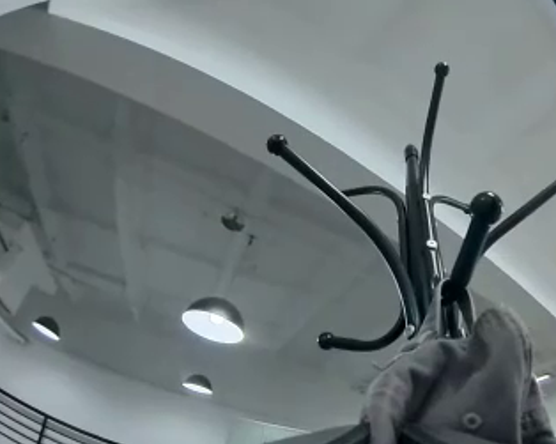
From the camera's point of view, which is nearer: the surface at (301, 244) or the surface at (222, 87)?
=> surface at (222, 87)
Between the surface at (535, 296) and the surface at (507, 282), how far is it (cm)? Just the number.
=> 34.0
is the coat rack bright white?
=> no, it's black
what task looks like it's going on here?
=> it looks like something made of fabric is being hung on or taken off a coat rack.
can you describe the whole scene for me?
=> the view looks up at a black coat rack with curved arms and round knobs, with a greyish piece of fabric hanging on it. behind it there's a ceiling with a curved edge and a few dome-shaped lamps. part of a dark railing shows in the bottom left corner.
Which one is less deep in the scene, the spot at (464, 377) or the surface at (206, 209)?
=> spot at (464, 377)
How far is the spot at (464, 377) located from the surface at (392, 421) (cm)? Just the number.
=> 3.8
